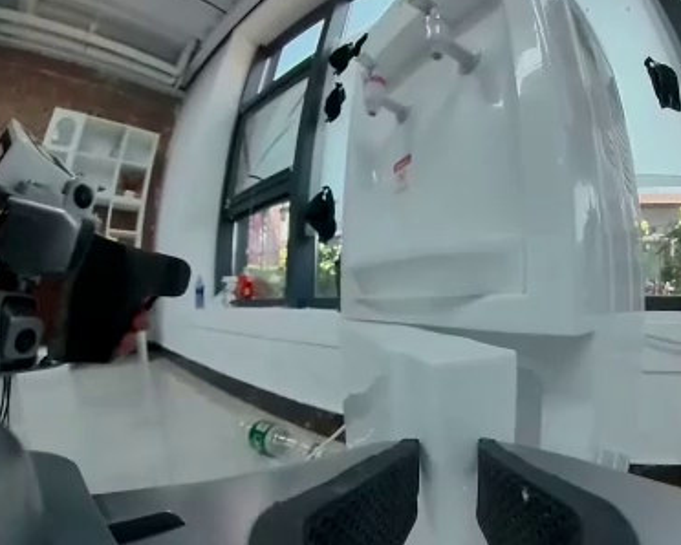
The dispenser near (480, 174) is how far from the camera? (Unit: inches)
7.8
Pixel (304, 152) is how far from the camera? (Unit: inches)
57.5
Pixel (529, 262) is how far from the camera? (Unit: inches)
4.9
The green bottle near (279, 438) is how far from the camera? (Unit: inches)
27.6
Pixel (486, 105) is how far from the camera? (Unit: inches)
7.8
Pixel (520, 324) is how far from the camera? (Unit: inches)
5.0
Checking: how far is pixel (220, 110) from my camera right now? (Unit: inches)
83.3
